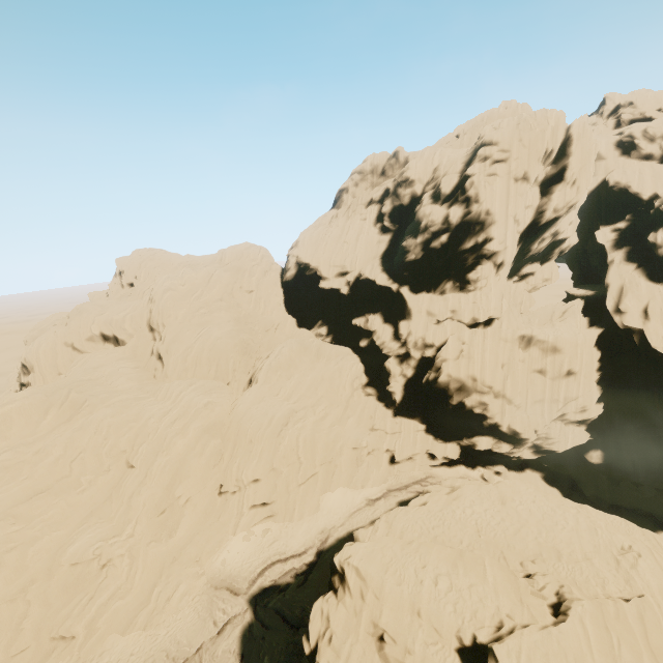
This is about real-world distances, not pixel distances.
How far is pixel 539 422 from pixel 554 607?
2475 cm

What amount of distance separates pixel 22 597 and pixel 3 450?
11447mm

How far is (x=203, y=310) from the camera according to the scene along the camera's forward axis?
47406 millimetres

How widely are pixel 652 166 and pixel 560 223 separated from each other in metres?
16.6

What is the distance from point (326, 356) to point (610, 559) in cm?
3308

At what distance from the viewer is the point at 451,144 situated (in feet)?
171

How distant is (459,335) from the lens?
119 feet

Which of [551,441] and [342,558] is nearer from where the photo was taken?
[342,558]

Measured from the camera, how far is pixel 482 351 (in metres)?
35.1

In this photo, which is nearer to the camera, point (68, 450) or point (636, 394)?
point (68, 450)

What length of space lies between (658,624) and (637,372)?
1092 inches

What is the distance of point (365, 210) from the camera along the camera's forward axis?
51.4 m

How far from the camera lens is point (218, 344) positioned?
42.8m

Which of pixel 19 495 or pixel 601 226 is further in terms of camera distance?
pixel 601 226

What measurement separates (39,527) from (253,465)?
1657 cm

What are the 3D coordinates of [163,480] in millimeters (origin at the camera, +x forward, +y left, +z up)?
(29609, 15036, -13278)

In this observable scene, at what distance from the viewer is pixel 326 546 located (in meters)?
31.4

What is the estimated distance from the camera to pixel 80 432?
30281 mm

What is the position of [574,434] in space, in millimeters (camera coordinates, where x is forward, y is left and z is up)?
(36594, -26816, -11378)

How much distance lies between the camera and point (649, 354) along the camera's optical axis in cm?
3403

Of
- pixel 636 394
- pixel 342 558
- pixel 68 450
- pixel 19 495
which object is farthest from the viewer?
pixel 636 394

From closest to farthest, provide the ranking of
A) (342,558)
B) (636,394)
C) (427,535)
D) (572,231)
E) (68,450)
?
(342,558) → (427,535) → (68,450) → (636,394) → (572,231)

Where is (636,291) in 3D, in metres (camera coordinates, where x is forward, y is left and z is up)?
(36.50, -33.59, 4.39)
